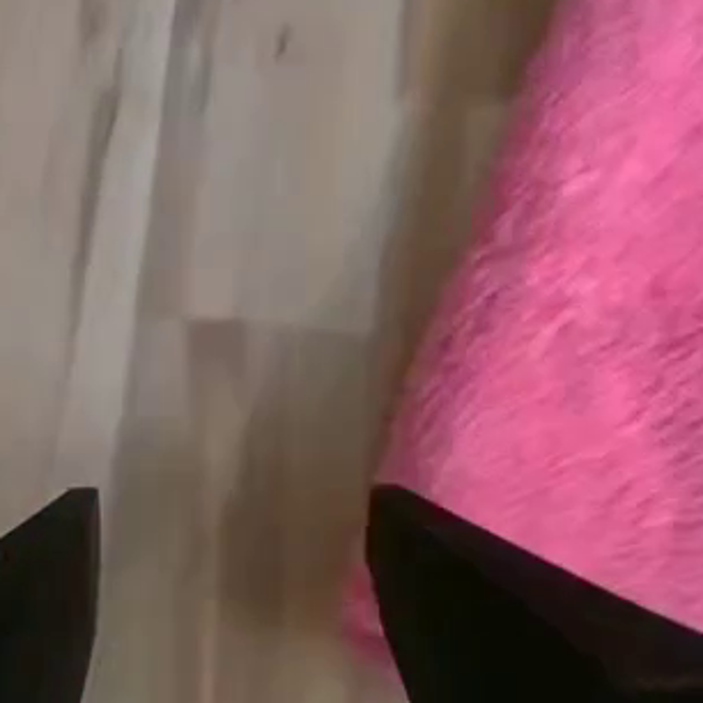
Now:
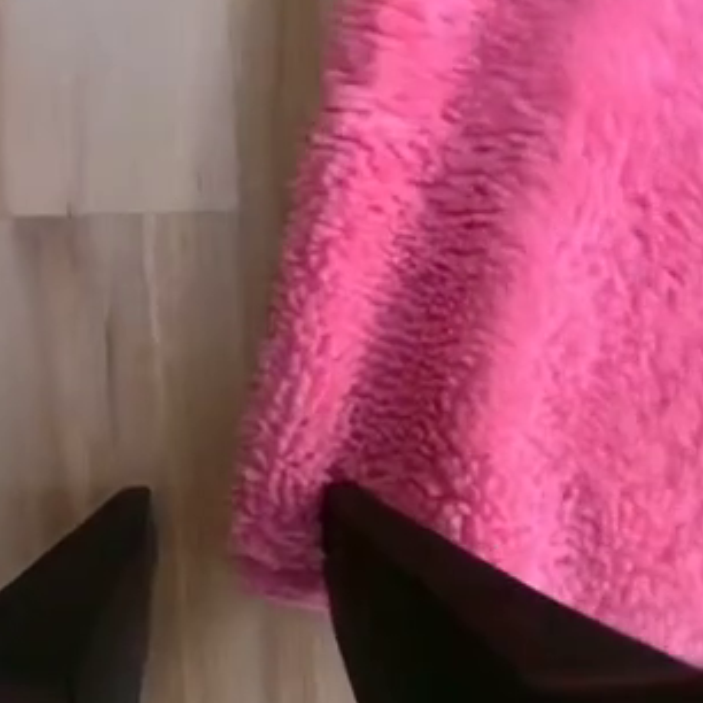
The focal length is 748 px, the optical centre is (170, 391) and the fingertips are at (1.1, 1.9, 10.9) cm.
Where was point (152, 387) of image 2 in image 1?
[282, 475]
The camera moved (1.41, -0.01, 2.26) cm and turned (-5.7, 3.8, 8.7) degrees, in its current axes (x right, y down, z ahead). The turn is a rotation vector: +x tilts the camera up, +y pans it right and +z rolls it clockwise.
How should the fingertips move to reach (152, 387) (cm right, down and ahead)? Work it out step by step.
Match in image 1: (282, 475)
Lens distortion: small
Without the rotation = (282, 475) rotated by (5.7, -3.8, -8.7) degrees = (237, 386)
Disparity in x = 237 - 152 = 85 px
Pixels from centre = 237 - 170 = 67 px
Depth = (focal length * move right - pixels from centre * move ahead) / disparity = (748 * 1.41 - 67 * 2.26) / 85 = (1054.68 - 151.42) / 85 = 903.26 / 85 = 10.6 cm
Right of the camera = (x - centre x) * depth / focal length = (152 - 170) * 10.6 / 748 = -0.3 cm
Down from the camera = (y - centre y) * depth / focal length = (387 - 391) * 10.6 / 748 = -0.1 cm
Offset = (right, down, depth) - fingertips = (-0.3, -0.1, 10.6) - (1.1, 1.9, 10.9) = (-1.4, -2.0, -0.3) cm
Between the fingers? no
